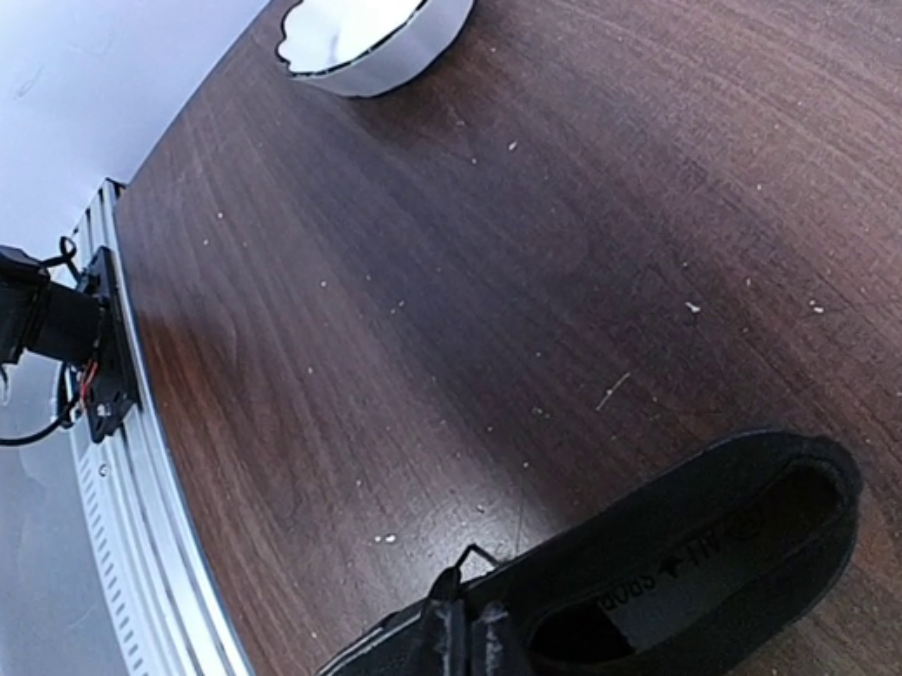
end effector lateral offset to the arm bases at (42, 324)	Left by 331 millimeters
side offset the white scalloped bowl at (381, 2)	Left by 56 millimeters
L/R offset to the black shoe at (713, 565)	Right by 68 millimeters
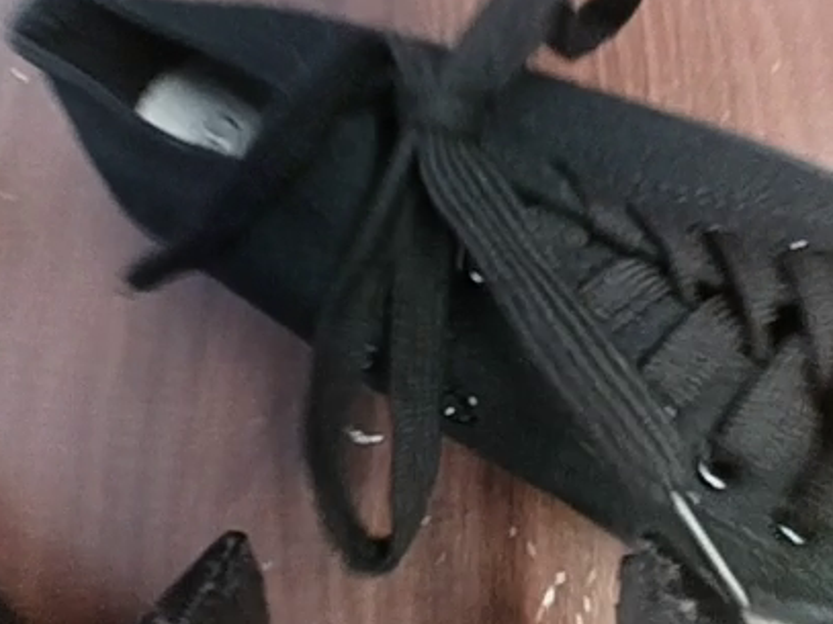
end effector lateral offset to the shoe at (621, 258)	Right by 30 millimeters
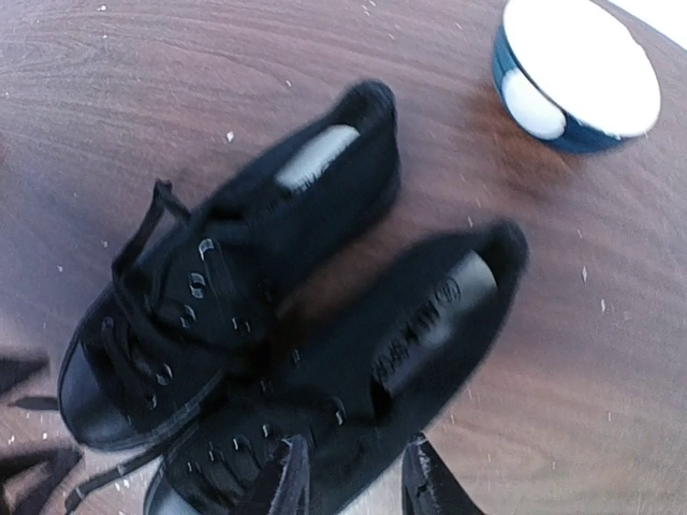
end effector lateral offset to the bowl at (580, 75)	Right by 124 millimeters
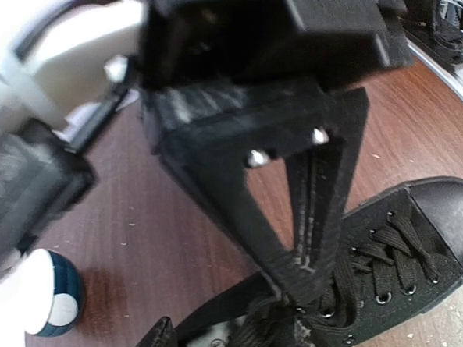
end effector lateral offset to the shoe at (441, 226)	Right by 127 millimeters
